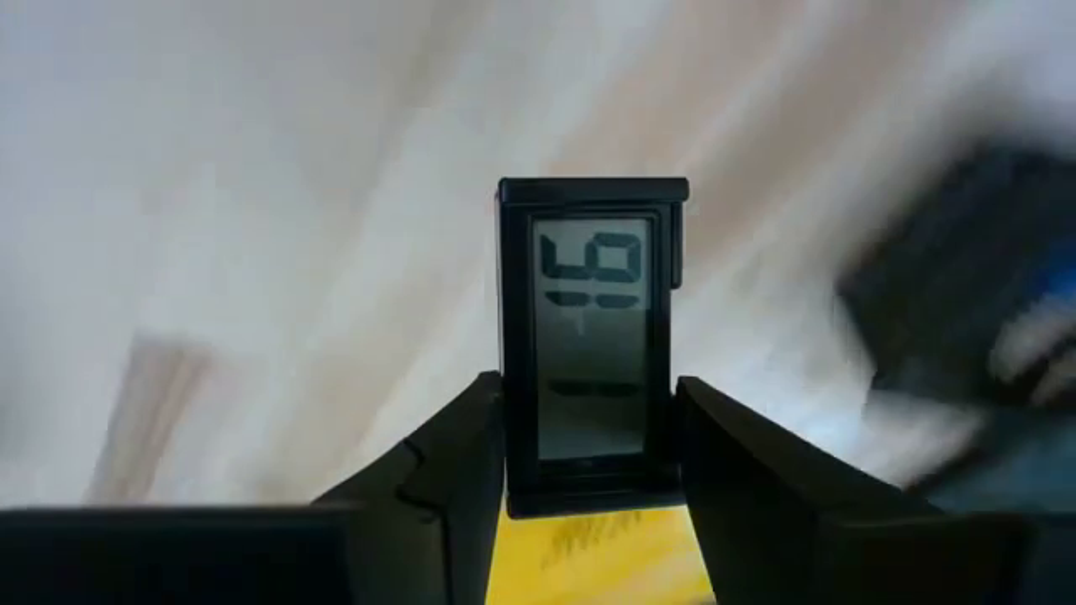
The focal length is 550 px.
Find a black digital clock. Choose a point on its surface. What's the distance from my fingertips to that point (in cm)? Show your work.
Where the fingertips would meet: pixel (591, 398), depth: about 10.9 cm
Black digital clock: pixel (590, 365), depth: about 9.9 cm
Ahead = object depth - fingertip depth = 9.9 - 10.9 = -1.0 cm
Right of the fingertips: about -0.1 cm
Down from the fingertips: about -0.8 cm
Distance = sqrt(ahead^2 + right^2 + down^2) = sqrt((-1.0)^2 + (-0.1)^2 + (-0.8)^2) = 1.3 cm
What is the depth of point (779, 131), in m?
0.178
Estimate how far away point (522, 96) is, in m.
0.150
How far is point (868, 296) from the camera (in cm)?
22.5
